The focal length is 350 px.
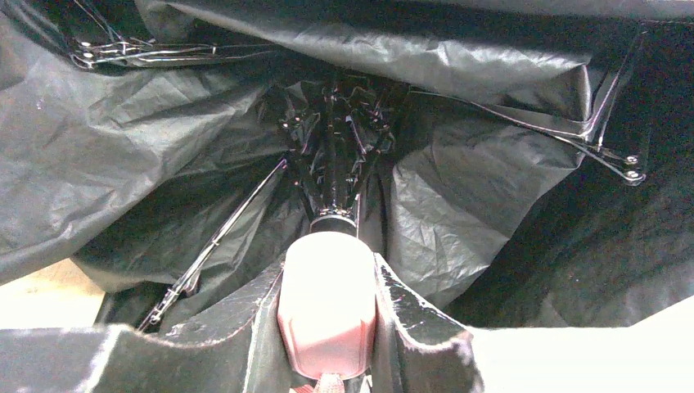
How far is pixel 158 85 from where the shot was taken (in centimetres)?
17.8

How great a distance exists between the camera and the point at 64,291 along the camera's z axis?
0.249 meters

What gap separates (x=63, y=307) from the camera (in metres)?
0.246

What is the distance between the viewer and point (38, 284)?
24.0 cm

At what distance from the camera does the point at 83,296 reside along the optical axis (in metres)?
0.256

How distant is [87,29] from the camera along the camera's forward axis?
165 millimetres

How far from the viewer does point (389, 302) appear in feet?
0.282

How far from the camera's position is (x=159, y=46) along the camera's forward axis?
0.170m

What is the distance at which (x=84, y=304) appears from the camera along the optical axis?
256 millimetres
